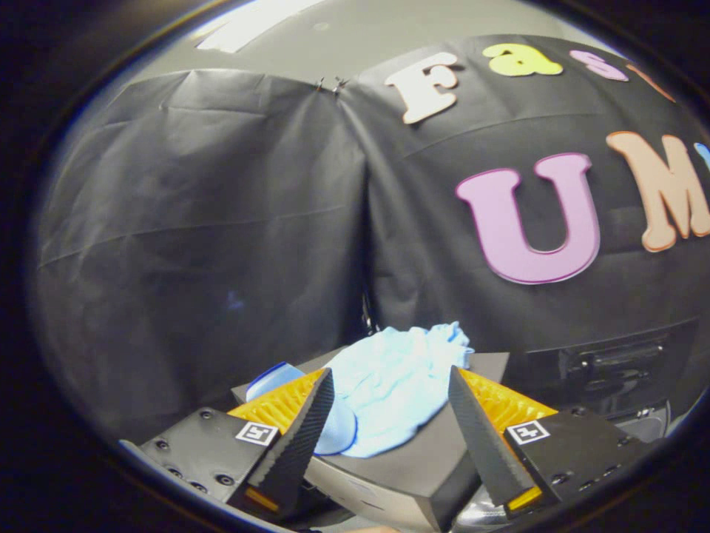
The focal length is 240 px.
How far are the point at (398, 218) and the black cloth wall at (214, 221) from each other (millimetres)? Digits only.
441

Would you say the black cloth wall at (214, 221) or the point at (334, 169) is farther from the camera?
point at (334, 169)

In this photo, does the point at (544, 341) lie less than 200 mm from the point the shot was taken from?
No

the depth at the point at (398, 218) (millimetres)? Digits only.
617

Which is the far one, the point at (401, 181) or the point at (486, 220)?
point at (401, 181)

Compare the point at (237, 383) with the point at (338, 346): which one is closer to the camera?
point at (237, 383)

